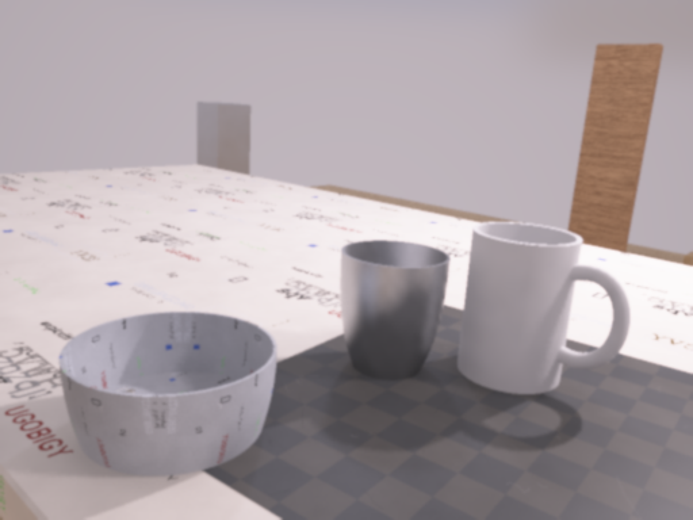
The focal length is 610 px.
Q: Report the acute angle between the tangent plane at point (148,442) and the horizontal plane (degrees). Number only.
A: 81
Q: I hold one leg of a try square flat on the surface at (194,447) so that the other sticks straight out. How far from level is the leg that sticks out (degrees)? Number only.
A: 11
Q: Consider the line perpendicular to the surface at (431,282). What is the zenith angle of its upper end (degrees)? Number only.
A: 89
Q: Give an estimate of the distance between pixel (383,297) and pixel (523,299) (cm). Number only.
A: 8.3
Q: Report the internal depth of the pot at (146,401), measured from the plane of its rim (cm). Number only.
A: 3.6
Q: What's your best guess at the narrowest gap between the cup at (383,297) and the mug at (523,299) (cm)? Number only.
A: 1.4
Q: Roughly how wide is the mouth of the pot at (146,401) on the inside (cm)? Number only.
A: 10.2
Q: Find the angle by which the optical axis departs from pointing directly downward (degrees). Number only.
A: 75
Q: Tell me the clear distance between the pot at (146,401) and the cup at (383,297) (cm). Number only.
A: 6.1
